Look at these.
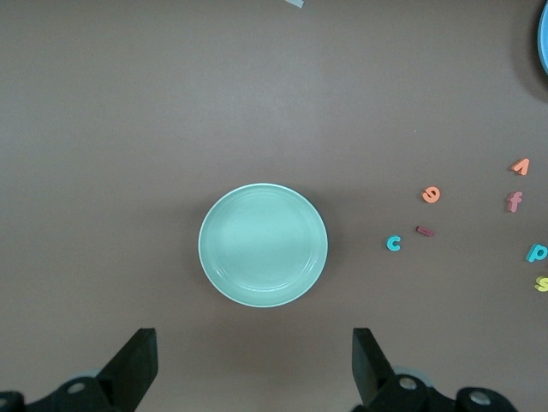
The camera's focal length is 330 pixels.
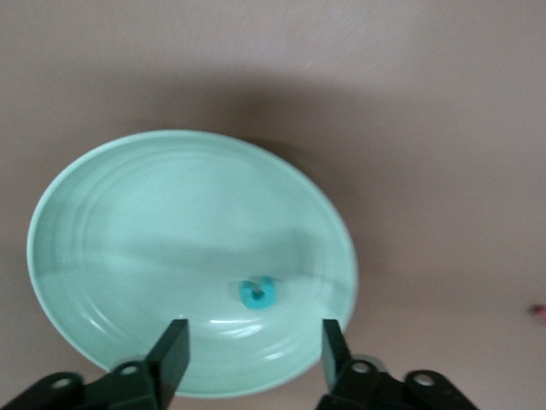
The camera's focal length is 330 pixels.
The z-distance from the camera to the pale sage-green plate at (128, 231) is twenty-two centimetres.
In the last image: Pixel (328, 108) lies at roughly nineteen centimetres from the camera.
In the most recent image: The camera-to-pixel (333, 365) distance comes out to thirteen centimetres.
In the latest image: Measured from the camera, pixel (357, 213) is twenty-two centimetres away.
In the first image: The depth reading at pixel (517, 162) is fifty-two centimetres.
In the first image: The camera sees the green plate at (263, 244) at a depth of fifty-three centimetres.
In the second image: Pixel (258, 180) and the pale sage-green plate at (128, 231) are nine centimetres apart.
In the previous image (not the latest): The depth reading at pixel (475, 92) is fifty centimetres.
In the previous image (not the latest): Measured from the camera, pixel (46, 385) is fifty-seven centimetres away.
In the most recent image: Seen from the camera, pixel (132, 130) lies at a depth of nineteen centimetres.
